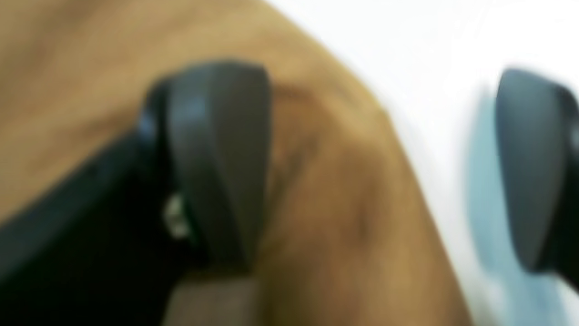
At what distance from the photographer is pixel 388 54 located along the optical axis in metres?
0.117

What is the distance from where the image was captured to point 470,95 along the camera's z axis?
0.111m

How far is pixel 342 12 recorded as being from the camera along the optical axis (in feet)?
0.394

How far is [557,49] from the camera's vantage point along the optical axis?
10.7 centimetres

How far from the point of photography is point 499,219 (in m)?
0.108

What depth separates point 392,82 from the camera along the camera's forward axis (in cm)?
11.6

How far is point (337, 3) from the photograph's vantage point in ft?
0.396

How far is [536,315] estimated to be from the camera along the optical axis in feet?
0.343
